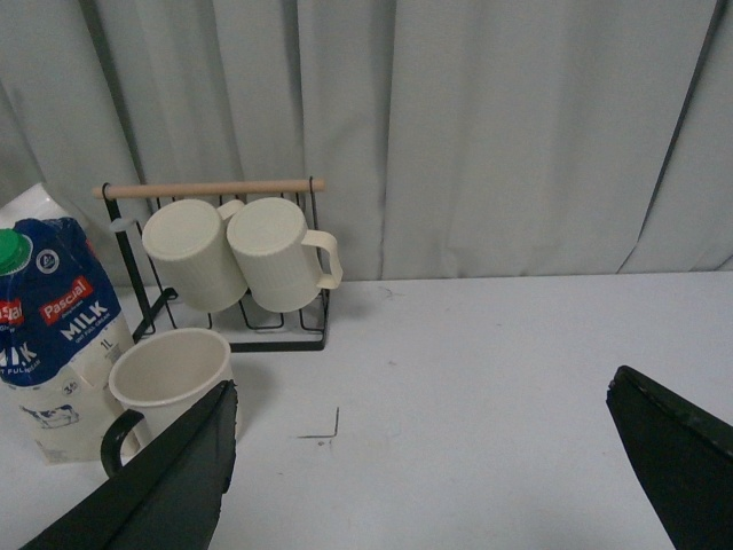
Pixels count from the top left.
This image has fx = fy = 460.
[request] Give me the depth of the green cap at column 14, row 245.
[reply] ~299 mm
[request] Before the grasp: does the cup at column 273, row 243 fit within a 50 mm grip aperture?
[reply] no
